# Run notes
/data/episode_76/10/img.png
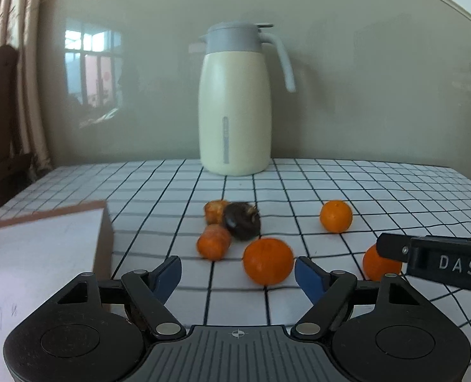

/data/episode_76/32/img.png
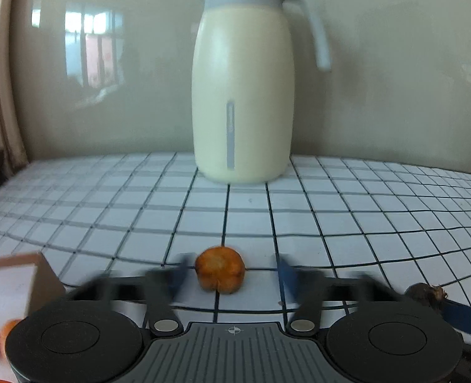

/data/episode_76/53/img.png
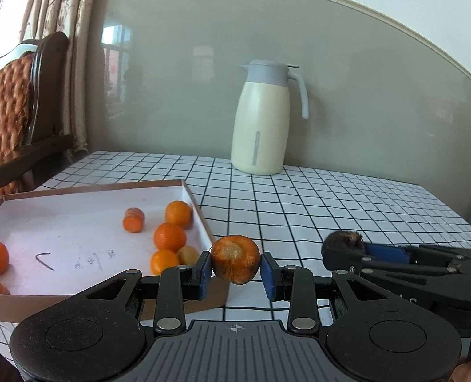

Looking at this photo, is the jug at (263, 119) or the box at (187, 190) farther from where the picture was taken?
the jug
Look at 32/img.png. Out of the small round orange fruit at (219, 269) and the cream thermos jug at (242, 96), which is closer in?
the small round orange fruit
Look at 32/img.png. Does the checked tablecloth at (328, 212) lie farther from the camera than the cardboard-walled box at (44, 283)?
yep
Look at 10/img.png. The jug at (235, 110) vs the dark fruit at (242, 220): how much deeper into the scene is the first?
12.8 centimeters
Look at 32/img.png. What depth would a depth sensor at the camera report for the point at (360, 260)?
17.7 centimeters
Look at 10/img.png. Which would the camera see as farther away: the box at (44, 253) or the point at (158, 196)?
the point at (158, 196)
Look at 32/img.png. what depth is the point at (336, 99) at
35.3 centimeters
